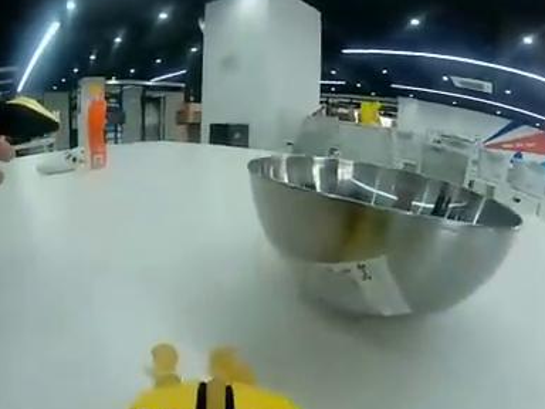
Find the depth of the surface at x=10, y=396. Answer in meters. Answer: 0.078 m.
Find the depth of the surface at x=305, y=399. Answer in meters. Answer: 0.120 m.
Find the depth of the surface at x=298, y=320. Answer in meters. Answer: 0.184 m.
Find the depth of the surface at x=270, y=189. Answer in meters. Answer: 0.158 m.
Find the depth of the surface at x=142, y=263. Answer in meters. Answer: 0.235 m.
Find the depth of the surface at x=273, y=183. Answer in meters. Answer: 0.154 m.
